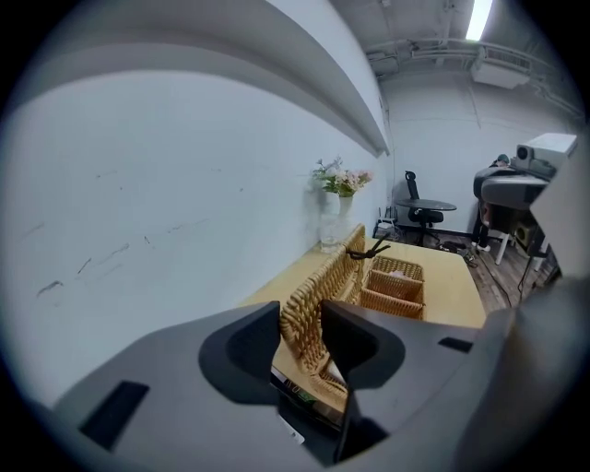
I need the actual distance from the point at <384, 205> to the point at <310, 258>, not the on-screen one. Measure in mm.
2104
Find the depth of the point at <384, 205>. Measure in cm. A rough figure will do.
201
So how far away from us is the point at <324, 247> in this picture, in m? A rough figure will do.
0.54
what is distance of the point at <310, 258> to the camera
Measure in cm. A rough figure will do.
52
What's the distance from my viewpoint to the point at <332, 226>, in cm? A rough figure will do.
51
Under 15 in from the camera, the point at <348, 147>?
Nope.
